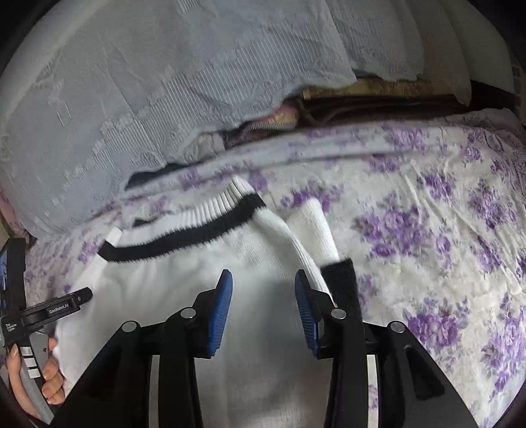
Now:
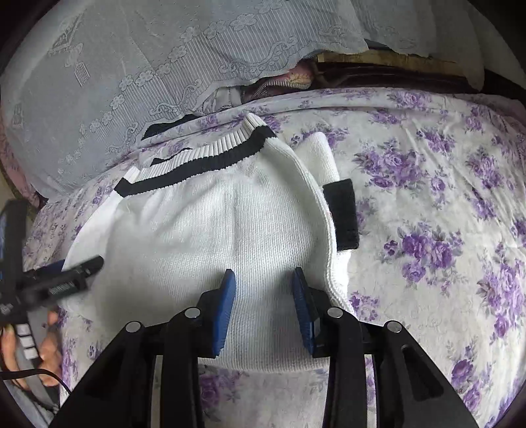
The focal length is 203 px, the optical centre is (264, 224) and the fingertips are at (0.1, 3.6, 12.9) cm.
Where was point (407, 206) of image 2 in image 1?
[412, 279]
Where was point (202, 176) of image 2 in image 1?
[185, 254]
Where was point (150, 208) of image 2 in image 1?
[135, 285]
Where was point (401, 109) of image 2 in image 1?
[399, 152]
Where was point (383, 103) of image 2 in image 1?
[380, 148]
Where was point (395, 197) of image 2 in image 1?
[399, 268]
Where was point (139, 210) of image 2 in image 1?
[125, 284]
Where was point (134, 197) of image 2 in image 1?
[117, 266]
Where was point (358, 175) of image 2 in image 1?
[358, 246]
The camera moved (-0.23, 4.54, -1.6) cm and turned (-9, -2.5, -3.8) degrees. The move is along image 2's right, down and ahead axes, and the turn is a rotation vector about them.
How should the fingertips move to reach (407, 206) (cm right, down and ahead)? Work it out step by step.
Match in image 1: (412, 279)
Lens distortion: too large to triangulate
Depth by eye ≈ 13.6 cm
Right of the camera ≈ 11.7 cm
Down from the camera ≈ -1.5 cm
From the fingertips = (right, down, depth) − fingertips = (11.7, -1.5, 13.6) − (0.1, 3.6, 12.9) = (11.6, -5.1, 0.7) cm
Between the fingers? no
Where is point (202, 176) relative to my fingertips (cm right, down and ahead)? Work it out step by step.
Match in image 1: (185, 254)
Lens distortion: too large to triangulate
Depth by eye ≈ 20.4 cm
Right of the camera ≈ -6.6 cm
Down from the camera ≈ -5.0 cm
From the fingertips = (right, down, depth) − fingertips = (-6.6, -5.0, 20.4) − (0.1, 3.6, 12.9) = (-6.7, -8.6, 7.5) cm
Between the fingers? no
